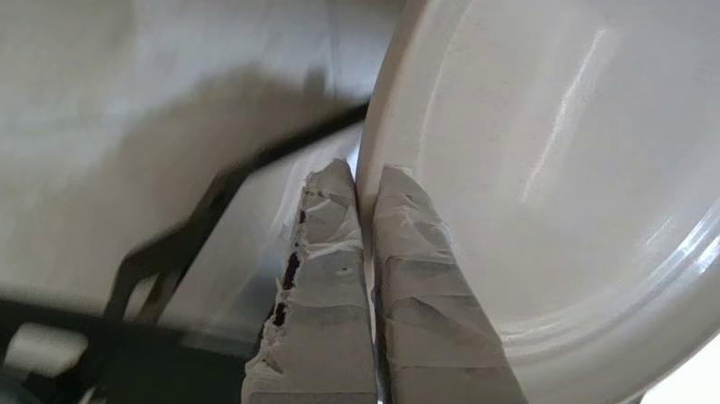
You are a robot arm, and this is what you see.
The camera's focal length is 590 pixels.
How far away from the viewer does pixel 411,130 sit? Around 146 millimeters.
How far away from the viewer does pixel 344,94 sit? Around 740 millimeters.
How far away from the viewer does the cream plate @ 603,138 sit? Around 184 millimeters.
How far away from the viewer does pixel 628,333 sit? Around 204 millimeters.
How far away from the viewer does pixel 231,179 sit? Around 526 millimeters.
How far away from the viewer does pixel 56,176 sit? Around 690 millimeters.
